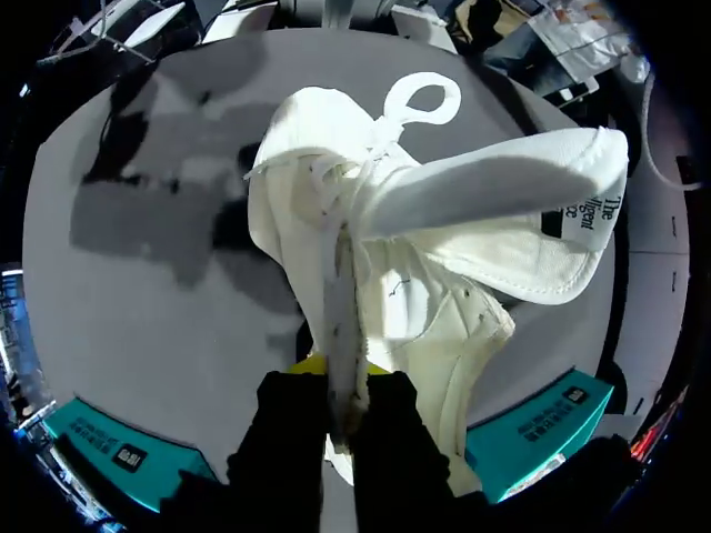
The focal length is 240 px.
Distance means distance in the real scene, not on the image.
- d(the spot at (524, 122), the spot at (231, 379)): 57.3 centimeters
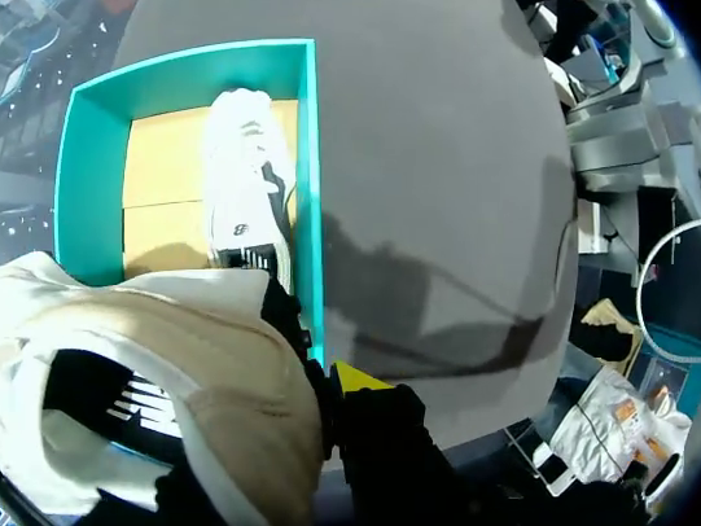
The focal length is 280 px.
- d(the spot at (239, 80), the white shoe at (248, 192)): 15.6 centimeters
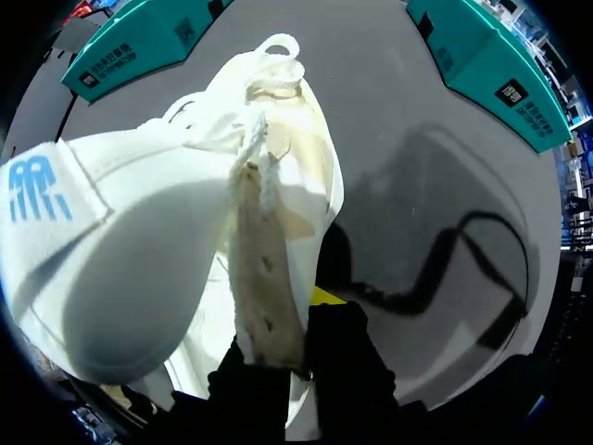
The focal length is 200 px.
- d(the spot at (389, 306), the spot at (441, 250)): 8.0 centimeters
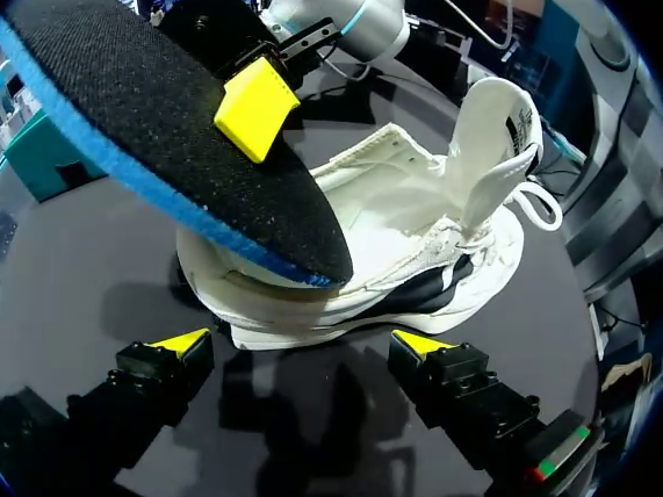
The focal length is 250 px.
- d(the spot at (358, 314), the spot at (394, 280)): 3.1 centimeters
